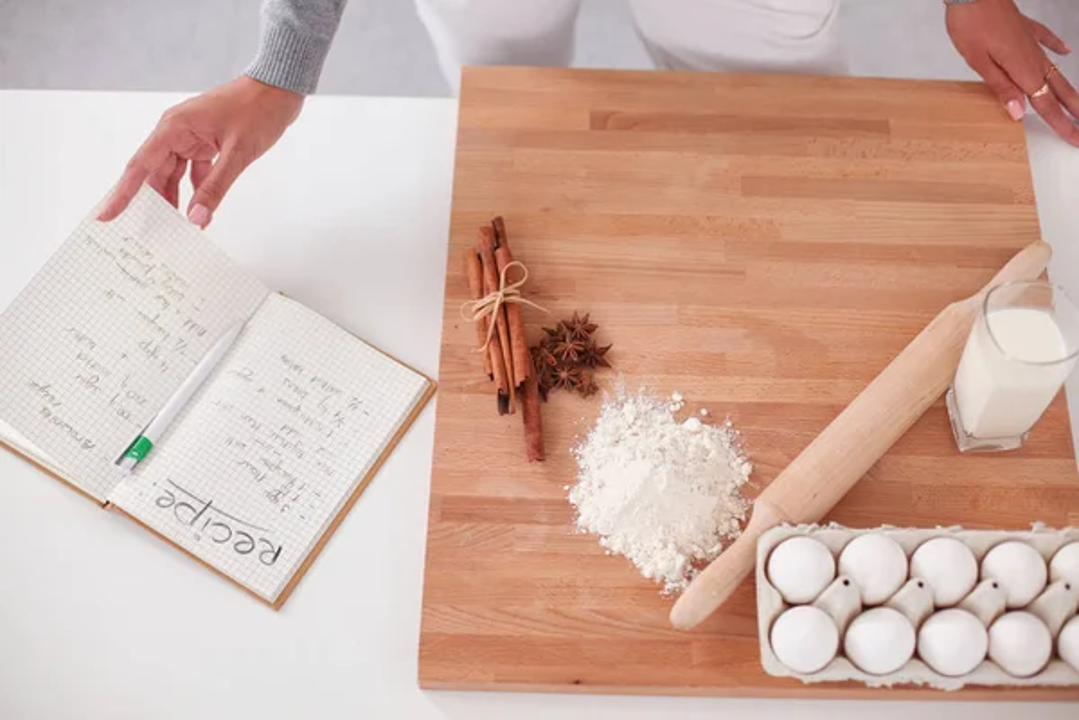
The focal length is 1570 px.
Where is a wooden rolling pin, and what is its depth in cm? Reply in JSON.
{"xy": [851, 440], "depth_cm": 111.1}
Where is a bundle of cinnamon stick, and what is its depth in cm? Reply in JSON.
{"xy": [504, 335], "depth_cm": 117.0}
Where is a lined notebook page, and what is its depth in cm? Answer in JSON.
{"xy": [272, 447], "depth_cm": 118.1}
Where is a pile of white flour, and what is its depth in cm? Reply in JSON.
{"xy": [659, 486], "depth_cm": 111.3}
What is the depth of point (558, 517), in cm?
113.8
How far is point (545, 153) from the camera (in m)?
1.258
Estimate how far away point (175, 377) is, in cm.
118.2
